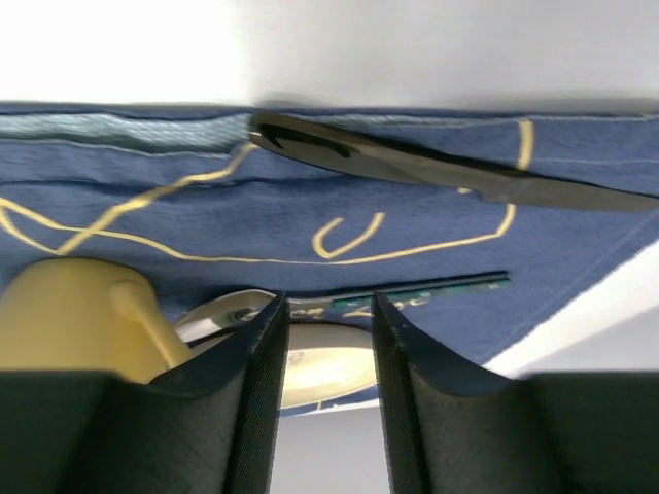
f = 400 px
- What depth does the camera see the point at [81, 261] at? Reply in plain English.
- The estimated depth of the point at [81, 261] from the camera is 6.8 inches.
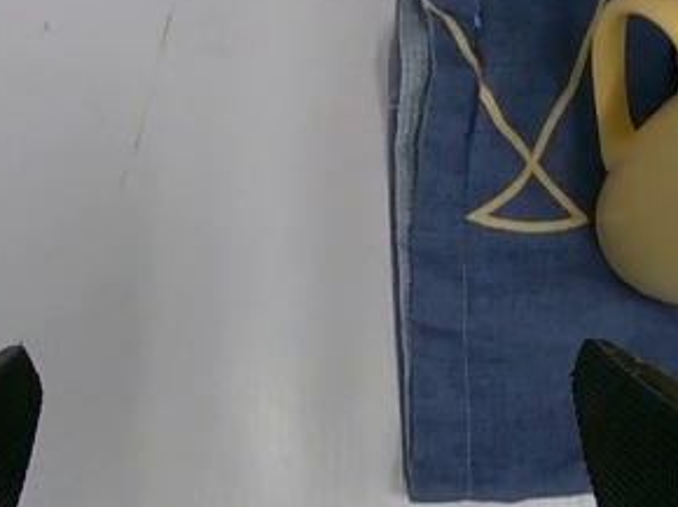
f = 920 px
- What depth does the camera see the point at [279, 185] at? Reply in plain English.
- The estimated depth of the point at [279, 185] from the camera is 13.4 inches.
